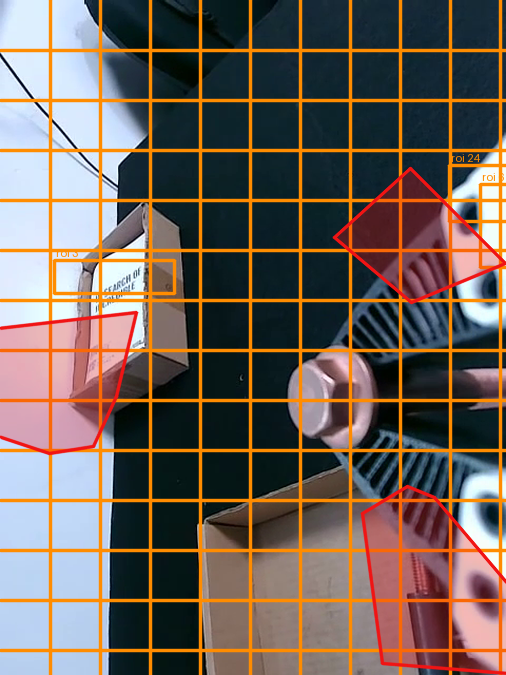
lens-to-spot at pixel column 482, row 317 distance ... 76mm.
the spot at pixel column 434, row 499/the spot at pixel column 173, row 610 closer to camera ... The spot at pixel column 434, row 499.
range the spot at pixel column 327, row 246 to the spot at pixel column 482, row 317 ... 366mm.
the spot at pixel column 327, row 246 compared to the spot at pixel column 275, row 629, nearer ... The spot at pixel column 275, row 629.
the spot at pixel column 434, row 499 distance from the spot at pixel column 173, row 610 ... 424mm.
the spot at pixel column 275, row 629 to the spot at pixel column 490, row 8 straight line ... 509mm.
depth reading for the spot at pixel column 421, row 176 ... 380mm.
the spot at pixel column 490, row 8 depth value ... 377mm.
